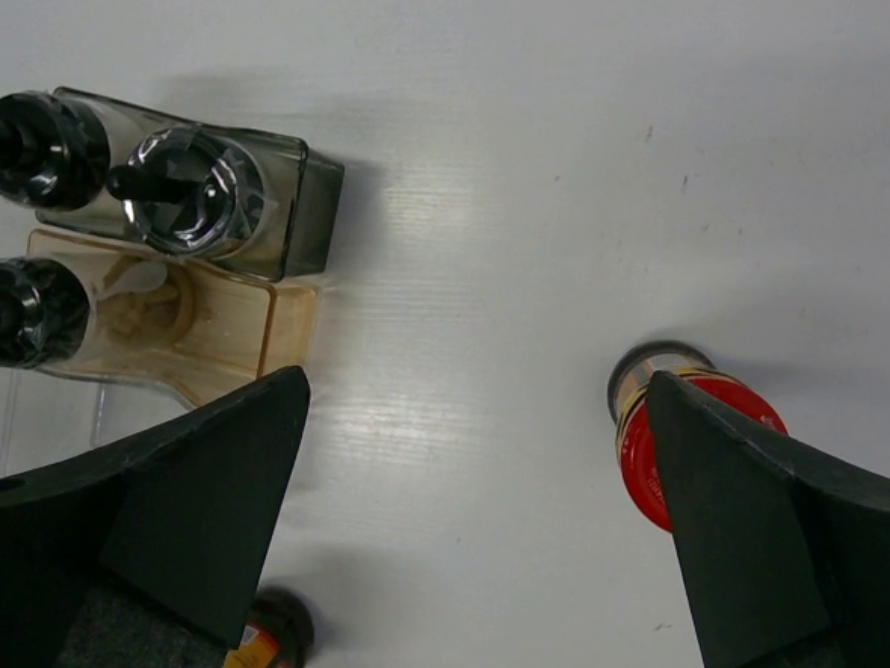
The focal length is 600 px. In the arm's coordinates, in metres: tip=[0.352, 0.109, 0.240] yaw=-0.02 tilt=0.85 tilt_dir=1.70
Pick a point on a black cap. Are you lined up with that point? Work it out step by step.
Black cap: at (55, 151)
Where the gripper would land if it went straight down: (550, 325)
Offset right in the picture ≈ -0.229 m
Offset up in the picture ≈ 0.089 m
Picture right, in the arm's axes = (cos(yaw), sin(yaw)) = (cos(-0.02), sin(-0.02)) = (1.000, -0.020)
Picture up, in the arm's axes = (-sin(yaw), cos(yaw)) = (0.020, 1.000)
Move = offset right * picture right + offset up * picture up = -0.229 * (1.000, -0.020) + 0.089 * (0.020, 1.000) = (-0.227, 0.094) m
Goal = tip + move = (0.352, 0.109) + (-0.227, 0.094) = (0.125, 0.203) m
Length of the move = sqrt((-0.227)^2 + 0.094^2) = 0.246 m
Lined up (within 0.02 m)? 0.246 >= 0.02, so no
